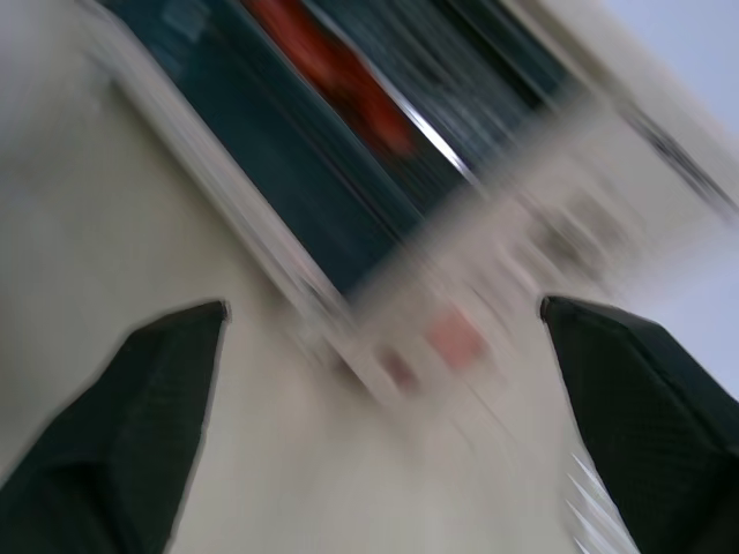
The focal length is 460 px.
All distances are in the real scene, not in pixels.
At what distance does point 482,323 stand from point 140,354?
158 mm

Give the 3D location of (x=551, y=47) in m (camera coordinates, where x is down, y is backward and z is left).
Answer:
(-0.082, -0.161, -0.067)

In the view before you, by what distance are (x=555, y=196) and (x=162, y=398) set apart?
0.16 metres

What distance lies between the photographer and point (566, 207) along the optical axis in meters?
0.17

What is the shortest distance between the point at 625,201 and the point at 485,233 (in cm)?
5.4

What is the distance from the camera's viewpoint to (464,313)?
0.20 meters

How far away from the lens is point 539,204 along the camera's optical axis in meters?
0.18

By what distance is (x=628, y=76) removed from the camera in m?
0.15

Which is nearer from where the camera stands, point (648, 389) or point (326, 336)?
point (648, 389)

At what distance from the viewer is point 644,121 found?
15.0cm

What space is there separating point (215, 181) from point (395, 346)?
0.411 feet

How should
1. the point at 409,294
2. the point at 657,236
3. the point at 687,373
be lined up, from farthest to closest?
the point at 409,294, the point at 657,236, the point at 687,373

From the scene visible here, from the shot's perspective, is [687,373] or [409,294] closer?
[687,373]

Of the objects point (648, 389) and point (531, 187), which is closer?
point (648, 389)

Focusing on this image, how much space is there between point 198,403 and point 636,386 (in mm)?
74

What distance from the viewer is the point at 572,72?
0.525ft

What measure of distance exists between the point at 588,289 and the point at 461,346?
0.192 feet

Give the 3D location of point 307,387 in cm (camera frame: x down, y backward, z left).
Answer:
(6.1, -24.9, 3.1)

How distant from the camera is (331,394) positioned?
0.840 ft

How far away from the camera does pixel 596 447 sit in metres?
0.08

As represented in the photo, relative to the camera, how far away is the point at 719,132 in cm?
14.0

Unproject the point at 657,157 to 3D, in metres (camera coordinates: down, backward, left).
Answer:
(-0.040, -0.151, -0.098)

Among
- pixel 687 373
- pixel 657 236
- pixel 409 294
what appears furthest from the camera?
pixel 409 294
